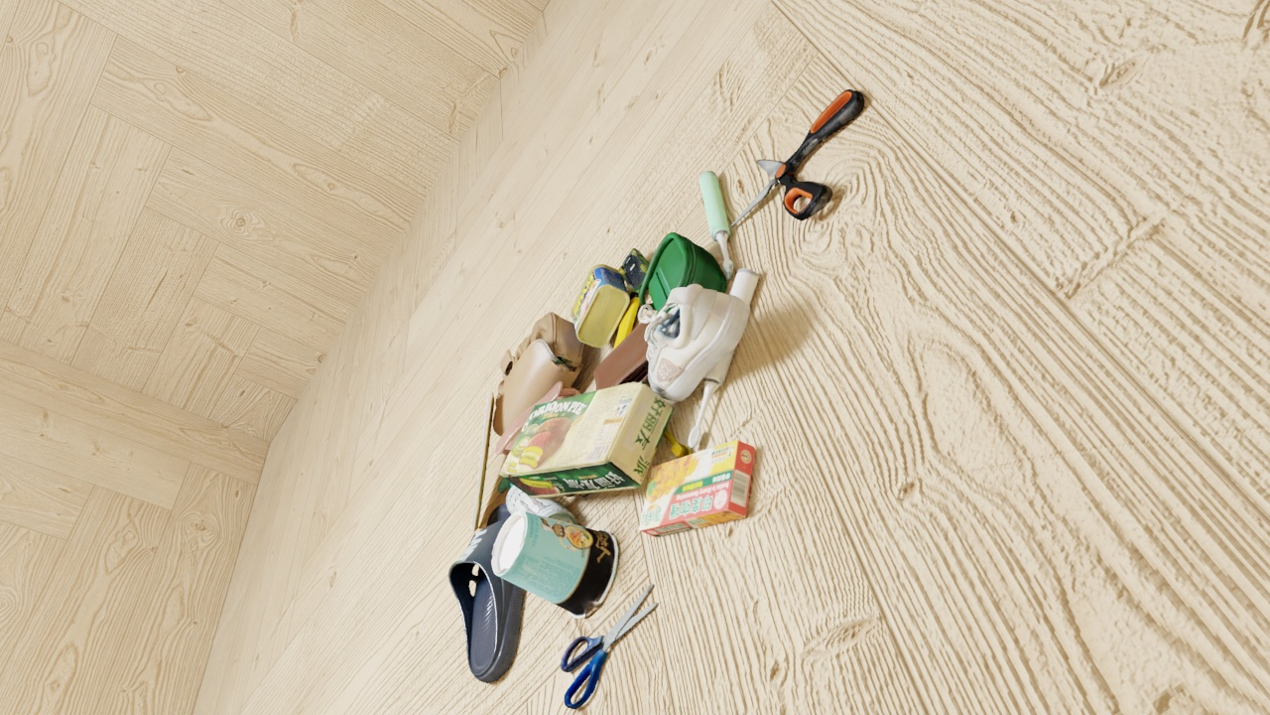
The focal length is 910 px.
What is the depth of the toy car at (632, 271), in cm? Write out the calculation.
Edges: (645, 257), (627, 289)
True size across the view ≈ 5.2 cm
Size in the image = sqrt((645 - 627)^2 + (289 - 257)^2) = 37 px
Depth = focal length * true size / size in the image = 910 * 5.2 / 37 = 127.9 cm
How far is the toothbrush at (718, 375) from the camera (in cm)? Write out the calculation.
Edges: (750, 269), (689, 449)
True size across the view ≈ 21.8 cm
Size in the image = sqrt((750 - 689)^2 + (449 - 269)^2) = 190 px
Depth = focal length * true size / size in the image = 910 * 21.8 / 190 = 104.4 cm
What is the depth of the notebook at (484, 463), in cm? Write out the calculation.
Edges: (491, 395), (477, 530)
True size across the view ≈ 20.9 cm
Size in the image = sqrt((491 - 477)^2 + (530 - 395)^2) = 136 px
Depth = focal length * true size / size in the image = 910 * 20.9 / 136 = 139.8 cm
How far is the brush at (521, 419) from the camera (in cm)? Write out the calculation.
Edges: (496, 452), (573, 388)
True size across the view ≈ 14.4 cm
Size in the image = sqrt((573 - 496)^2 + (452 - 388)^2) = 100 px
Depth = focal length * true size / size in the image = 910 * 14.4 / 100 = 131.0 cm
